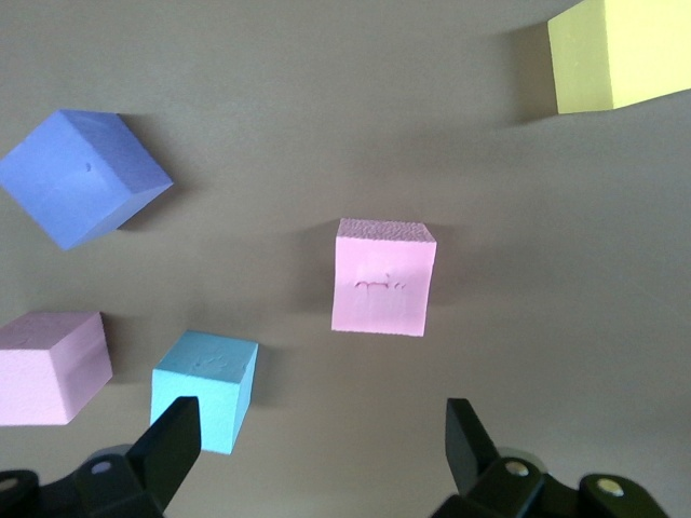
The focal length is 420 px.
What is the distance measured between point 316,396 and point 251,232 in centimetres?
15.0

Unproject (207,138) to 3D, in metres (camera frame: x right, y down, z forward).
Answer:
(-0.099, -0.088, 0.293)

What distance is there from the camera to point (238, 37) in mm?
274

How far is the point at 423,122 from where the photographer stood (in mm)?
289

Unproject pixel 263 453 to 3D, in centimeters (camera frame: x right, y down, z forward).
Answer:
(-7.6, 17.1, 37.3)

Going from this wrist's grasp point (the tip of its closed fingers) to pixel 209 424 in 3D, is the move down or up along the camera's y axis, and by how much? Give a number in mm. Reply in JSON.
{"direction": "down", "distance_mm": 51}

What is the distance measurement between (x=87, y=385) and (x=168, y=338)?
6.6 centimetres

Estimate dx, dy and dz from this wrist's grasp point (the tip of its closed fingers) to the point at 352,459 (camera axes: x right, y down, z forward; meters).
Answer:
(0.014, 0.114, 0.210)

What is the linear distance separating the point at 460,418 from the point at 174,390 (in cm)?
21.9

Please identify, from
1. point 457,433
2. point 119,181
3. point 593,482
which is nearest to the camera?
point 593,482

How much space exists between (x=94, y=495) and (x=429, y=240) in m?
0.208

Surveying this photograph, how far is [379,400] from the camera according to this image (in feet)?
1.169

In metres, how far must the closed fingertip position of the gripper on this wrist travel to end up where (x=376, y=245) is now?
0.119

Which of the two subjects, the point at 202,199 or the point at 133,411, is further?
the point at 133,411

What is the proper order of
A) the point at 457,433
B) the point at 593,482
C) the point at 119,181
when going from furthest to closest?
the point at 119,181
the point at 457,433
the point at 593,482

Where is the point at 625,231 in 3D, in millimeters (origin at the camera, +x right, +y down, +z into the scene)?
(208, -24, 312)

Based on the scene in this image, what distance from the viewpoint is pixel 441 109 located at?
0.941ft

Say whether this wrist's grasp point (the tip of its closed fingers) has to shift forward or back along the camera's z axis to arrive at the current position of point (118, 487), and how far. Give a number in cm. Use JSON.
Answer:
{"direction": "back", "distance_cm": 6.8}

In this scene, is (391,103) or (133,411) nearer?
(391,103)

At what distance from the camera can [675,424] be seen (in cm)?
36.2

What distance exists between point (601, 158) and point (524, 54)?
0.303 ft

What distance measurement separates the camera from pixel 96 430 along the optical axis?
14.45 inches

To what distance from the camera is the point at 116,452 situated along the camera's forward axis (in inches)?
4.45

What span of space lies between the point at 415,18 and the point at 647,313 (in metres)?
0.286

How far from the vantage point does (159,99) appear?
285 millimetres

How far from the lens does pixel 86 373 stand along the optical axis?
1.032 ft
